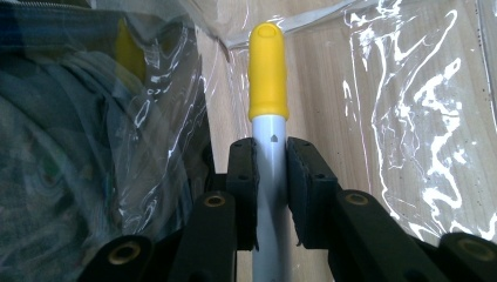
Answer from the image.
Find the true width of the yellow cap. In m, please.
Answer:
0.017
Let me know the depth of the yellow cap. In m, please.
Answer:
0.107
